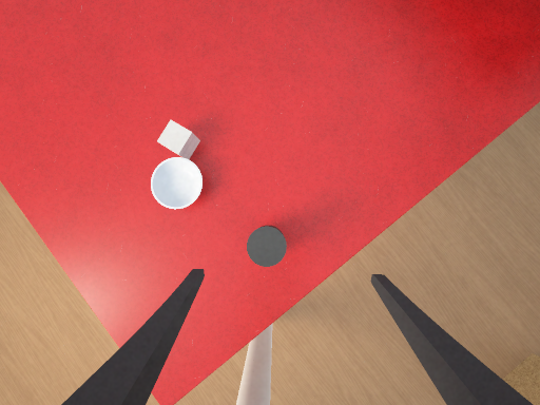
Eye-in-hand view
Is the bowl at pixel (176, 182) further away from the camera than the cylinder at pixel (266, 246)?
Yep.

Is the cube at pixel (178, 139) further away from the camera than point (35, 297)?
Nope.

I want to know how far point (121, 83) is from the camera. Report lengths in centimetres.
39.4 centimetres, roughly.

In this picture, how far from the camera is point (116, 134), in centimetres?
Approximately 38.8 centimetres.

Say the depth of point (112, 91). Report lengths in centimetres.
39.4 centimetres from the camera.

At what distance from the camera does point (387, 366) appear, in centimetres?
That's 122.9 centimetres.

